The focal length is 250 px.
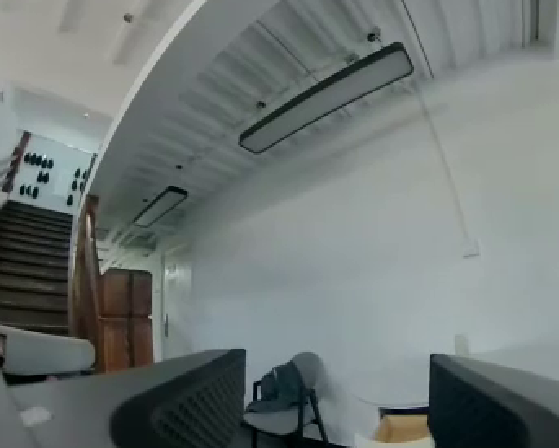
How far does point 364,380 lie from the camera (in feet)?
3.171

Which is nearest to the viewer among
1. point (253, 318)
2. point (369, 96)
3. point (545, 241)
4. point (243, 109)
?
point (545, 241)

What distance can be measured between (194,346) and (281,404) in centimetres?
162.9

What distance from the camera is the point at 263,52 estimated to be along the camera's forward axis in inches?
51.68

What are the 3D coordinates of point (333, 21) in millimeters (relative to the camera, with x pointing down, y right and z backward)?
(-1099, 237, -1095)

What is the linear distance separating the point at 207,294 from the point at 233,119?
5.893 ft

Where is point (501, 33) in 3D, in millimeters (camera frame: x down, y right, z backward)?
(-1221, 1264, -887)

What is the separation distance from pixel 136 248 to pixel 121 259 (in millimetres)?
843

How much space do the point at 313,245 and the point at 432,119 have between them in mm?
1198

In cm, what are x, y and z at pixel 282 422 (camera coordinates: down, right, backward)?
(116.6, -3.3, -120.5)

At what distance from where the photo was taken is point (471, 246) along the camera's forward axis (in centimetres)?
102.2

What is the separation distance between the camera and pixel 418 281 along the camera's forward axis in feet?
3.938

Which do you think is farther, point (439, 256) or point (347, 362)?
point (347, 362)

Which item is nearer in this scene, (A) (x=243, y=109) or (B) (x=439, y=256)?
(B) (x=439, y=256)

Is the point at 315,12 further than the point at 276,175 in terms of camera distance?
No

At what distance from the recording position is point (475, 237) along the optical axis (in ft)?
3.359

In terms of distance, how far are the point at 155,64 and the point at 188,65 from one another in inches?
6.61

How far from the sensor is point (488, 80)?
1.072m

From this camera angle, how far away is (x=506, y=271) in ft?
2.883

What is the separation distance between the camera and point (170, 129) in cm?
191.5

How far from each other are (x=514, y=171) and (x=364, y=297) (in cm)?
115.6

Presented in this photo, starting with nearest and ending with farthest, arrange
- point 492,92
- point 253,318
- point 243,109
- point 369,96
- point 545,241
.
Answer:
point 545,241
point 492,92
point 369,96
point 243,109
point 253,318

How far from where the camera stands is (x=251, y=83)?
1.530m
